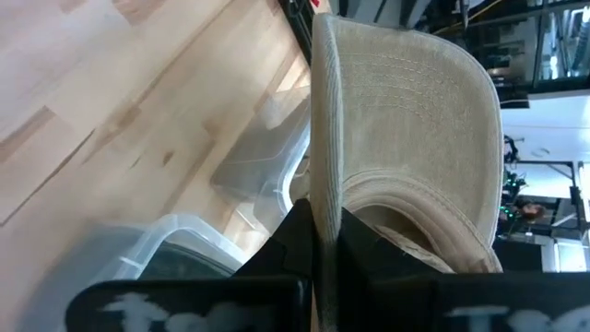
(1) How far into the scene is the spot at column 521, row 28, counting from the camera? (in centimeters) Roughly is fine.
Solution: 393
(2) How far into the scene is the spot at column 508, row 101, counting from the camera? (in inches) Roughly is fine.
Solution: 158
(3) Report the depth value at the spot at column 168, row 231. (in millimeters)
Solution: 221
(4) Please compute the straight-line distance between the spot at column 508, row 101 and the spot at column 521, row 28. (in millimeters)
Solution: 972
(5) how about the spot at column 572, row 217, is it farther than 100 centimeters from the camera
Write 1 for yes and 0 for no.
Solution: 1
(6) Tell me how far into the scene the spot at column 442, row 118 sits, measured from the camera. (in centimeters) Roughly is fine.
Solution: 16
